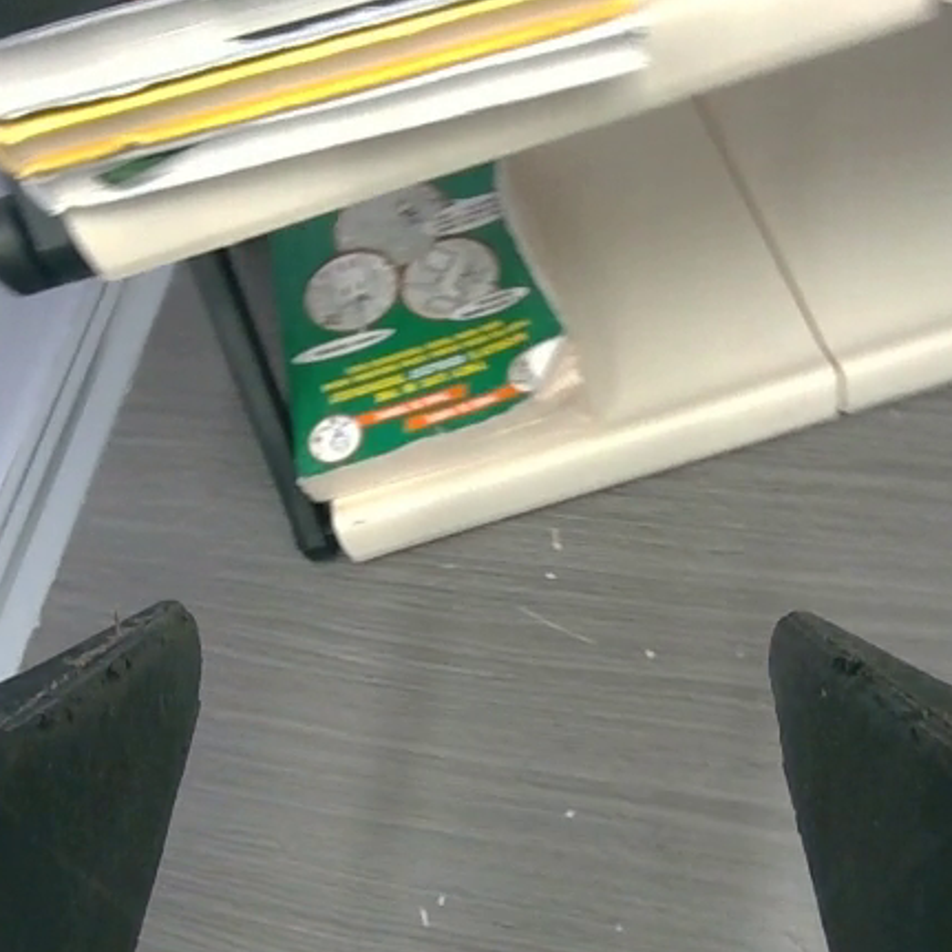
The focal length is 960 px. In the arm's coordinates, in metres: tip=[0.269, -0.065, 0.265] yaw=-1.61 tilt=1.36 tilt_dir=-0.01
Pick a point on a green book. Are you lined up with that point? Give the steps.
Green book: pixel (422, 330)
Where the gripper would land if it went straight down: (579, 861)
Gap right in the picture ≈ -0.059 m
Gap up in the picture ≈ 0.220 m
Picture right, in the arm's axes = (cos(yaw), sin(yaw)) = (cos(-1.61), sin(-1.61)) = (-0.039, -0.999)
Picture up, in the arm's axes = (-sin(yaw), cos(yaw)) = (0.999, -0.039)
Move = gap right × picture right + gap up × picture up = -0.059 × (-0.039, -0.999) + 0.220 × (0.999, -0.039) = (0.222, 0.050) m
New position = tip + move = (0.269, -0.065) + (0.222, 0.050) = (0.491, -0.015) m
Length of the move = √(0.222² + 0.050²) = 0.228 m
Lined up (within 0.02 m)? 0.228 ≥ 0.02, so no
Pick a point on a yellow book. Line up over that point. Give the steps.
Yellow book: pixel (65, 138)
Where the gripper would land if it went straight down: (579, 861)
Gap right in the picture ≈ -0.094 m
Gap up in the picture ≈ 0.118 m
Picture right, in the arm's axes = (cos(yaw), sin(yaw)) = (cos(-1.61), sin(-1.61)) = (-0.039, -0.999)
Picture up, in the arm's axes = (-sin(yaw), cos(yaw)) = (0.999, -0.039)
Move = gap right × picture right + gap up × picture up = -0.094 × (-0.039, -0.999) + 0.118 × (0.999, -0.039) = (0.122, 0.089) m
New position = tip + move = (0.269, -0.065) + (0.122, 0.089) = (0.391, 0.024) m
Length of the move = √(0.122² + 0.089²) = 0.151 m
Lined up already (within 0.02 m)? 0.151 ≥ 0.02, so no
